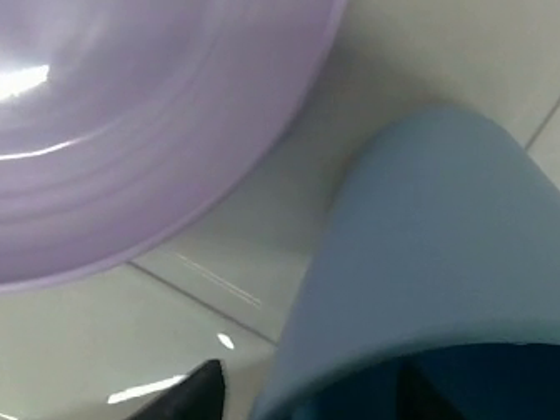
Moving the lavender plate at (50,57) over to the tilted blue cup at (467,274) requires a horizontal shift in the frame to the right.
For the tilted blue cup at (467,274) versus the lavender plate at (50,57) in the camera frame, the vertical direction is down.
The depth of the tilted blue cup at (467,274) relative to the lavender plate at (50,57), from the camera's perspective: closer.
